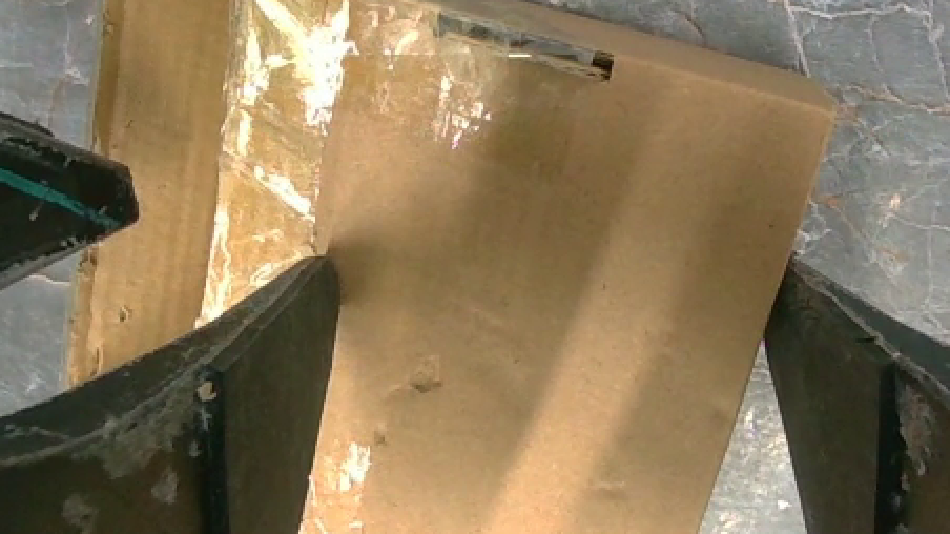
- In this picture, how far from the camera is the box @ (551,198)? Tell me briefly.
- About 13.4 centimetres.
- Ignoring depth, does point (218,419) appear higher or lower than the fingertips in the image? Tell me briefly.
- Point (218,419) is lower in the image.
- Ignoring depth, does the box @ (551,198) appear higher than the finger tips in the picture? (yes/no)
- Yes.
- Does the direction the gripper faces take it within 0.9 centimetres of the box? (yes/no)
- No
